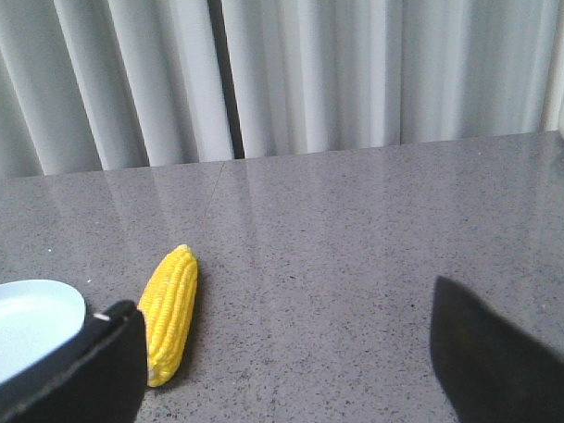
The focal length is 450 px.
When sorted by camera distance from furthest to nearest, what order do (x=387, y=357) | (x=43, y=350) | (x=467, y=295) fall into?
(x=43, y=350) → (x=387, y=357) → (x=467, y=295)

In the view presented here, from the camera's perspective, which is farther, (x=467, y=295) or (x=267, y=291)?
(x=267, y=291)

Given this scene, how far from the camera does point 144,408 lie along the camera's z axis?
0.361m

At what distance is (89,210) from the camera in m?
0.687

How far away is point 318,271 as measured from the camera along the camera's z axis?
494 mm

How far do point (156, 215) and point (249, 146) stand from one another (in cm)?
23.8

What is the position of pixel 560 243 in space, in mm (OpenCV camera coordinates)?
(299, 35, 494)

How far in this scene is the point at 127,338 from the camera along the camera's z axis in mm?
102

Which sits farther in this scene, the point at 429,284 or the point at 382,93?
the point at 382,93

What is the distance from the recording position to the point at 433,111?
31.40 inches

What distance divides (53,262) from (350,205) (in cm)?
38.5

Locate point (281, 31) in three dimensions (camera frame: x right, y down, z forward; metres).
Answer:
(-0.001, -0.291, 0.735)

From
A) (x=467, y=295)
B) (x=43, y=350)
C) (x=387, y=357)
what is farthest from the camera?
(x=43, y=350)

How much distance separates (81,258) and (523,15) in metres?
0.733

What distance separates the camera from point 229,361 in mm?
395

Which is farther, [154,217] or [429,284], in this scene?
[154,217]

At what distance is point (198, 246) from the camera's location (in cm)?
56.6

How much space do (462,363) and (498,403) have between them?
14 mm

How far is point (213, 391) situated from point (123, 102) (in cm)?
58.9

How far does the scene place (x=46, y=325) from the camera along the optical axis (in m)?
0.455

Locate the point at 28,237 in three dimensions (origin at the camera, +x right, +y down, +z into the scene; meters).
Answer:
(-0.348, 0.035, 0.631)

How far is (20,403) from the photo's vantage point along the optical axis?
7.2 cm

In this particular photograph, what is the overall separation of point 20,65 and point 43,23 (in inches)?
3.03
